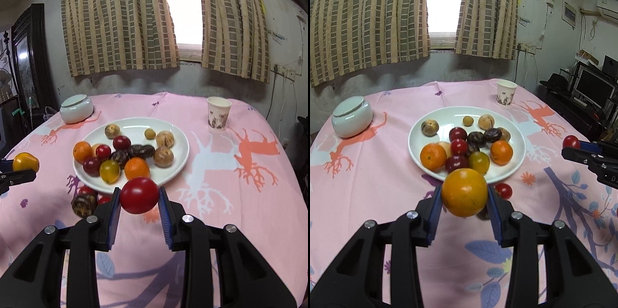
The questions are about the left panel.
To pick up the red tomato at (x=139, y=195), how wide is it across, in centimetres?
Side to side, the width of the red tomato at (x=139, y=195) is about 3.1 centimetres.
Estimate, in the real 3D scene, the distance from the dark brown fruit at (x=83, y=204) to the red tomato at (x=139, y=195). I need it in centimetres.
The distance separating the dark brown fruit at (x=83, y=204) and the red tomato at (x=139, y=195) is roughly 14.7 centimetres.
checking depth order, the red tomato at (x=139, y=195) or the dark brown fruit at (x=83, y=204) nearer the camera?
Between the dark brown fruit at (x=83, y=204) and the red tomato at (x=139, y=195), the nearer to the camera turns out to be the red tomato.
